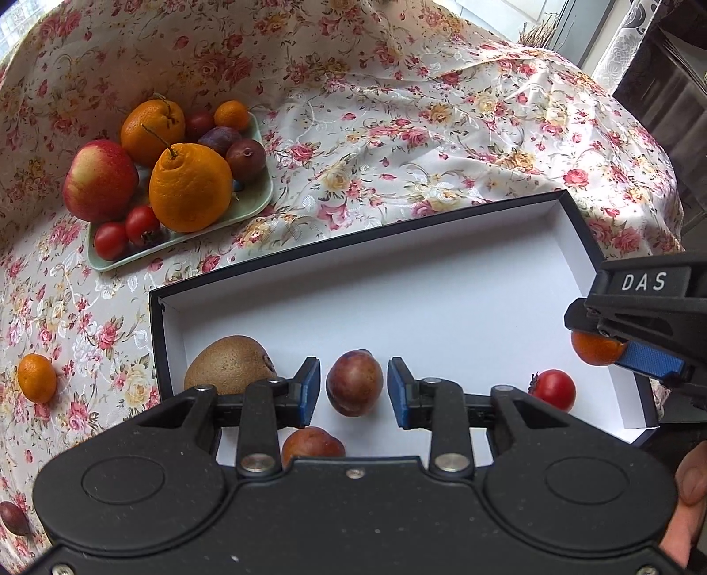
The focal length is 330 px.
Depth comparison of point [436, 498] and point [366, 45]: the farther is point [366, 45].
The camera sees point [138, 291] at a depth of 9.0 in.
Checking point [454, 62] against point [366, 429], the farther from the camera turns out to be point [454, 62].
